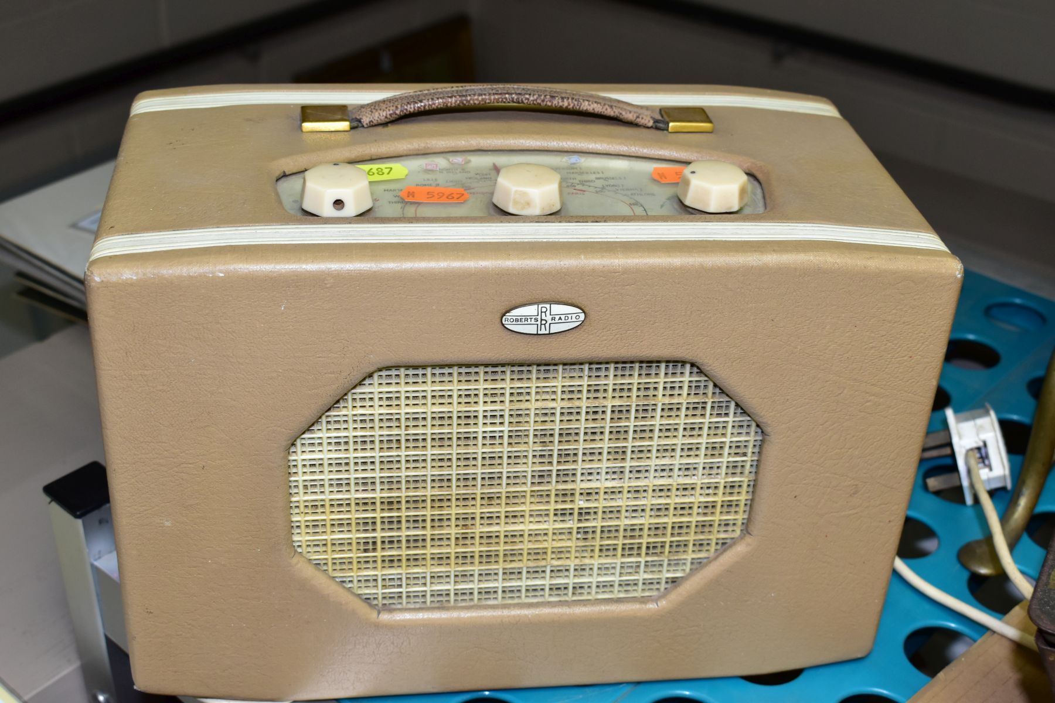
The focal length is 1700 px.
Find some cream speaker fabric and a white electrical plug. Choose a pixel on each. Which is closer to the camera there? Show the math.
Cream speaker fabric: at (520, 482), depth ~ 65.1 cm
White electrical plug: at (986, 445), depth ~ 79.1 cm
Depths: 65.1 < 79.1
Closer to the camera: cream speaker fabric
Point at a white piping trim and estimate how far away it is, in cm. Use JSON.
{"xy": [500, 234], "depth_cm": 61.3}
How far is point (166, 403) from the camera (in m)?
0.608
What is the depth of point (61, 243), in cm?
89.1
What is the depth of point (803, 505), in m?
0.662
